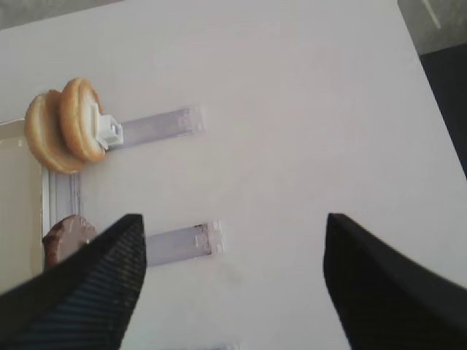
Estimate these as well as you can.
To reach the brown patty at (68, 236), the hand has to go left.
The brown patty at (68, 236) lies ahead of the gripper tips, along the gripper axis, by 19.2 centimetres.
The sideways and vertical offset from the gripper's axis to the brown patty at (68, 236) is 15.9 centimetres left and 12.4 centimetres down.
